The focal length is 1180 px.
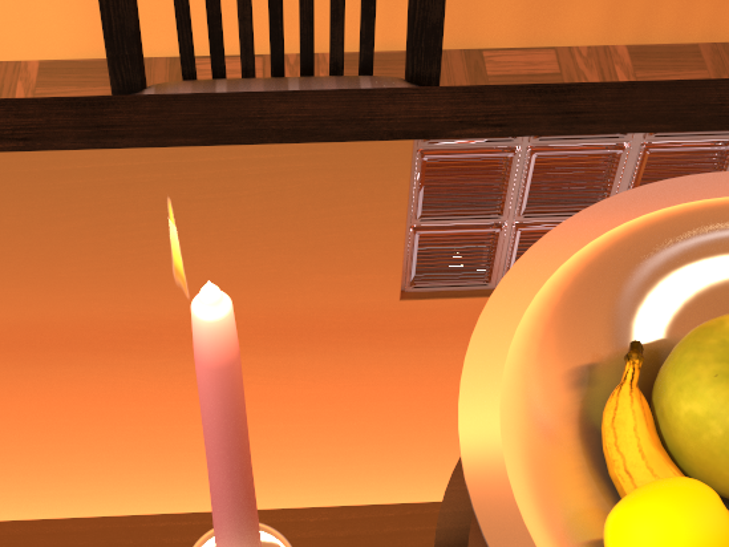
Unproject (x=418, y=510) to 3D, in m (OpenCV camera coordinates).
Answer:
(0.03, 0.12, 0.57)

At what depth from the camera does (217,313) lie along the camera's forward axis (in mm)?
291

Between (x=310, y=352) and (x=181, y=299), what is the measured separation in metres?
0.08

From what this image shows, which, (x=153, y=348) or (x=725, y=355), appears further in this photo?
(x=153, y=348)

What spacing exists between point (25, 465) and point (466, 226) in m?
0.29

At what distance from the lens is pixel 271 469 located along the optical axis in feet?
1.92

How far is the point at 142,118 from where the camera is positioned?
0.75 metres

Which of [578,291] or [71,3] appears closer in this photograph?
[578,291]

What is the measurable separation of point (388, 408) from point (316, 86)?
48 cm

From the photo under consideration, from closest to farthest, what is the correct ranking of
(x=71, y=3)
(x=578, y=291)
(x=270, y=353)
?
(x=578, y=291) → (x=270, y=353) → (x=71, y=3)

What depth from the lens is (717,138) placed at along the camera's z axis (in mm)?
756

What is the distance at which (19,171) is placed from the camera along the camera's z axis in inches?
28.3

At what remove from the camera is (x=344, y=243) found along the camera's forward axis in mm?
688

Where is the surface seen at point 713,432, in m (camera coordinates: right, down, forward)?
(0.15, 0.07, 0.52)

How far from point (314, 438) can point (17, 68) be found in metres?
1.22

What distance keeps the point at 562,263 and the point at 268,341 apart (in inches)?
6.5

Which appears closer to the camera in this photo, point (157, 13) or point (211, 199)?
point (211, 199)

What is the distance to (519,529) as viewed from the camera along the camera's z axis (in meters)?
0.49

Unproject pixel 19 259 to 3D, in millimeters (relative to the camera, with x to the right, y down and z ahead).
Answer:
(-198, -8, 672)

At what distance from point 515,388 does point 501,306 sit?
0.05 m

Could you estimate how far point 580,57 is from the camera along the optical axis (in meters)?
1.71

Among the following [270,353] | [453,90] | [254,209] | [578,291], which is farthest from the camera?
[453,90]

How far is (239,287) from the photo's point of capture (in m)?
0.66
